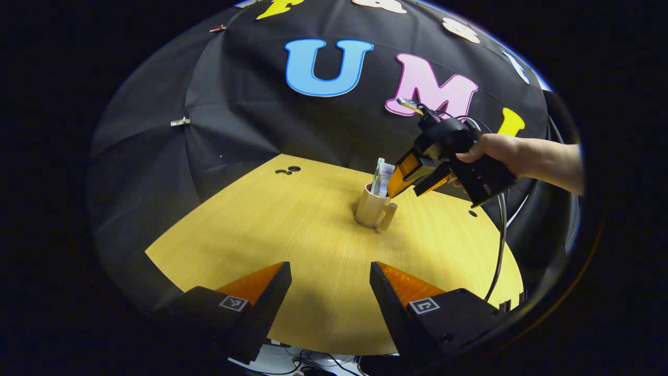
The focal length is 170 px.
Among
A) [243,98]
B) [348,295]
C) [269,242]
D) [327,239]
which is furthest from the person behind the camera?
[243,98]

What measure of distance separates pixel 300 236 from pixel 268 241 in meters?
0.075

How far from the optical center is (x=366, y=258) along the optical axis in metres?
0.332

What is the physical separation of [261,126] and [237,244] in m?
0.586

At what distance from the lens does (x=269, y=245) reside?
0.317 meters

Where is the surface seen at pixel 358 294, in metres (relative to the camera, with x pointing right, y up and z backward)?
(0.046, -0.209, -0.248)

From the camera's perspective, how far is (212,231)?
0.302m

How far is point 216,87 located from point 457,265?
115.7 cm

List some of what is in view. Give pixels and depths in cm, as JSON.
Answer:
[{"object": "darker brown coaster", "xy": [365, 223], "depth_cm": 43.2}]

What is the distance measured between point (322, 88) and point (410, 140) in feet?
1.360

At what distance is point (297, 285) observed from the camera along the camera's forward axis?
24.8 centimetres

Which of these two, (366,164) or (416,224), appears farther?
(366,164)

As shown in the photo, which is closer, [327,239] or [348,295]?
[348,295]

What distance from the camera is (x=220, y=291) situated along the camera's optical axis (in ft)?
0.254

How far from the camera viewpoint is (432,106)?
47.9 cm

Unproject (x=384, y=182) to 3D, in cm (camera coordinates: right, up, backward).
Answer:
(12.5, 2.7, -39.4)

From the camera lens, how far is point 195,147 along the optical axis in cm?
53.8

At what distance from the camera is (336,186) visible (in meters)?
0.597
